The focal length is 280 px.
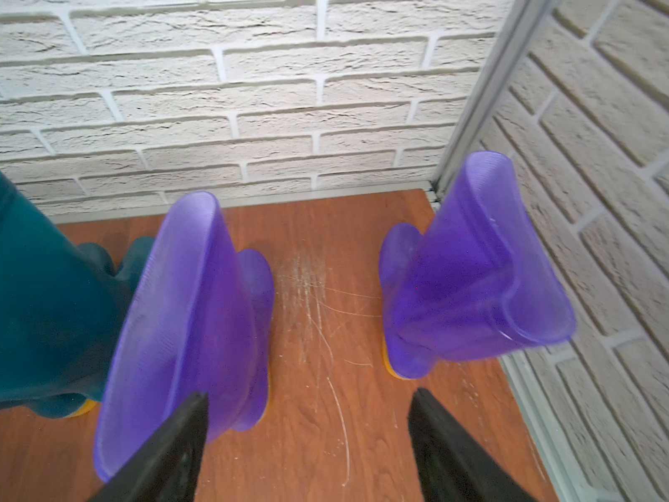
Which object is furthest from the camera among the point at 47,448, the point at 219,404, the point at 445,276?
the point at 47,448

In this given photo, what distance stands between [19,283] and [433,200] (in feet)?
2.058

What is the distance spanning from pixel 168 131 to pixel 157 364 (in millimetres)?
383

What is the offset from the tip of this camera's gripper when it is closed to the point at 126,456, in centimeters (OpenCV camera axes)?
(-10.7, 5.7, 5.2)

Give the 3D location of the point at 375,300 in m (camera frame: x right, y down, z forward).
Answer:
(0.065, 0.076, 0.474)

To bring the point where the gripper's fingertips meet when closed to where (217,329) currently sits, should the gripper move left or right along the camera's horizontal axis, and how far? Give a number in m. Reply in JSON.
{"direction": "left", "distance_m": 0.077}

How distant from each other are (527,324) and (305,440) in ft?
1.011

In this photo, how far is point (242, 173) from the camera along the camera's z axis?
1.716ft

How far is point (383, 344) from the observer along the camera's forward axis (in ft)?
1.417

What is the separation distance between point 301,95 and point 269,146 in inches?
4.09

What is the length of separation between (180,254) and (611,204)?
1.439ft

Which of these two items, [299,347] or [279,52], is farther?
[299,347]

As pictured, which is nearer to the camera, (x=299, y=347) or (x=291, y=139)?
(x=299, y=347)

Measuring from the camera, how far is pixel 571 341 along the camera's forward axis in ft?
1.297

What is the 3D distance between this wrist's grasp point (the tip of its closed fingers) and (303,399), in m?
0.333

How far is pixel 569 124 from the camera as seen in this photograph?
0.367 m

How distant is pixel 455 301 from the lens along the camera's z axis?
248 millimetres

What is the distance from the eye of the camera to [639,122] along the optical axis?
303 mm

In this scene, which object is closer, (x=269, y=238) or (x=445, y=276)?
(x=445, y=276)

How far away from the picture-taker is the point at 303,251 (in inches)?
19.91

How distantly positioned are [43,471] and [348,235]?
523mm

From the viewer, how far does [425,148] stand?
0.562 metres

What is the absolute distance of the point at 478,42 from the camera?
415mm

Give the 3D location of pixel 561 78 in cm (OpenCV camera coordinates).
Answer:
(27.6, -19.8, 36.8)

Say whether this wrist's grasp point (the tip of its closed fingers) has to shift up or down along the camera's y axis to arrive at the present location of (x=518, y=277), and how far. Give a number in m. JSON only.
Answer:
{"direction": "up", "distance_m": 0.033}

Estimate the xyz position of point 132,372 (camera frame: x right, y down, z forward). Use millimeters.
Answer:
(-124, 69, 163)

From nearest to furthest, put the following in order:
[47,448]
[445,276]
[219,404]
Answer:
[219,404], [445,276], [47,448]
